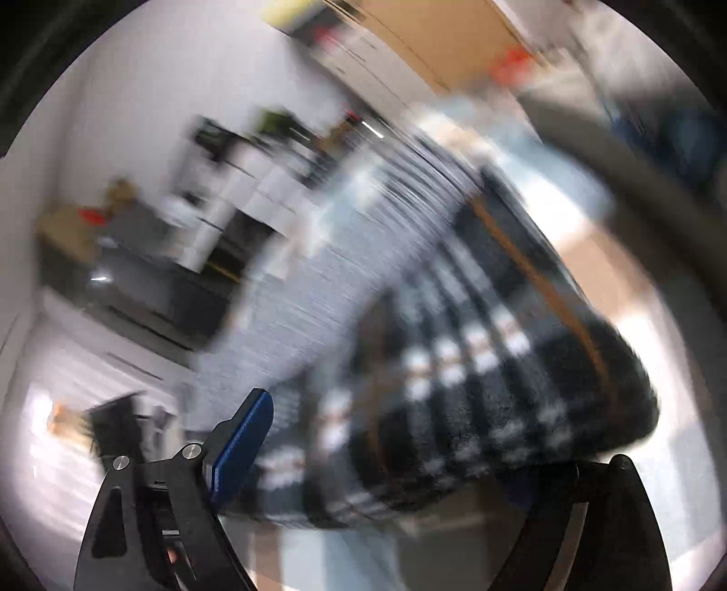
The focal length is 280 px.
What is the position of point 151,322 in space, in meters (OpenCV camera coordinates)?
(-1.875, 0.049, 1.850)

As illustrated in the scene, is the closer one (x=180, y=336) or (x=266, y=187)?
(x=266, y=187)

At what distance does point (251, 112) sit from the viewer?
4.338 feet

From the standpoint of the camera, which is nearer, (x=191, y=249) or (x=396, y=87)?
(x=396, y=87)

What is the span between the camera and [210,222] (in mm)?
1416

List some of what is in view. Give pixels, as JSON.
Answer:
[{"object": "plaid cloth", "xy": [477, 364]}]

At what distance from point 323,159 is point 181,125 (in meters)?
1.219

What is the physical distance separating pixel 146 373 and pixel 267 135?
256.1cm

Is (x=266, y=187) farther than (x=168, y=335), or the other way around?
(x=168, y=335)

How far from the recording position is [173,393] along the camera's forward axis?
8.078 feet

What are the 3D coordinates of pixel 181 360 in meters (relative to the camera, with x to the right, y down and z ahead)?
(-1.843, 0.428, 2.228)

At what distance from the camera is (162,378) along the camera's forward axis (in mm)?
2292

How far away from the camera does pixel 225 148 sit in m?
1.184

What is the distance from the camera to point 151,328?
6.181 feet

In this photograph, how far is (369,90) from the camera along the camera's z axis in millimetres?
997

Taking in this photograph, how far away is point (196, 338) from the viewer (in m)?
2.108

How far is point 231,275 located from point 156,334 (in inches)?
39.44

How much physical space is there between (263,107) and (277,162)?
0.545 metres
